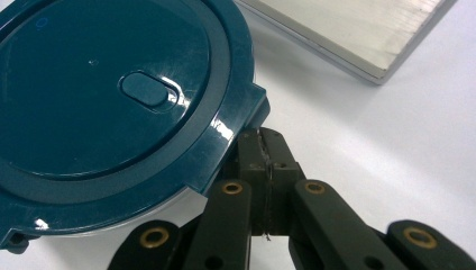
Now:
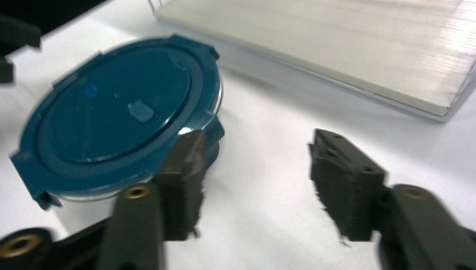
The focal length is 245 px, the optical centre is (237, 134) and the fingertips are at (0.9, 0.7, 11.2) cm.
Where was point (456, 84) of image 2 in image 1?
[400, 44]
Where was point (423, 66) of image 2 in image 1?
[375, 20]
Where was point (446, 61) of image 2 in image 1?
[398, 16]
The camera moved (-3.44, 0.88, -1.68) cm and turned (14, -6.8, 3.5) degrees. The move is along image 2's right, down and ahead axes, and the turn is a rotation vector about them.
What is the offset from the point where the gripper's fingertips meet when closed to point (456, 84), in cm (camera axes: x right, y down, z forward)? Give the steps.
Match in image 1: (400, 44)
Lens distortion: small
Corrected for the turn = (400, 44) rotated by (-14, 6.8, -3.5) degrees = (429, 92)
Disparity in x = 429 − 456 = -27 px
Pixels from centre = 429 − 237 = 192 px
Depth = (focal length × move right − pixels from centre × move ahead) ÷ disparity = (245 × (-3.44) − 192 × (-1.68)) ÷ (-27) = (-842.8 − (-322.56)) ÷ (-27) = -520.24 ÷ (-27) = 19.3 cm
Right of the camera ≈ 17.4 cm
Down from the camera ≈ -4.0 cm
Offset = (right, down, depth) − fingertips = (17.4, -4.0, 19.3) − (0.9, 0.7, 11.2) = (16.5, -4.7, 8.1) cm
Would closing now pinch that exact spot? no
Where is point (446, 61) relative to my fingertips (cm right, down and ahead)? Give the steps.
Match in image 1: (398, 16)
Lens distortion: small
Corrected for the turn = (398, 16) rotated by (-14, 6.8, -3.5) degrees = (420, 67)
Disparity in x = 420 − 446 = -26 px
Pixels from centre = 420 − 237 = 183 px
Depth = (focal length × move right − pixels from centre × move ahead) ÷ disparity = (245 × (-3.44) − 183 × (-1.68)) ÷ (-26) = (-842.8 − (-307.44)) ÷ (-26) = -535.36 ÷ (-26) = 20.6 cm
Right of the camera = (x − centre x) × depth ÷ focal length = (446 − 237) × 20.6 ÷ 245 = 17.6 cm
Down from the camera = (y − centre y) × depth ÷ focal length = (61 − 134) × 20.6 ÷ 245 = -6.1 cm
Offset = (right, down, depth) − fingertips = (17.6, -6.1, 20.6) − (0.9, 0.7, 11.2) = (16.7, -6.8, 9.4) cm
Would closing now pinch that exact spot? no
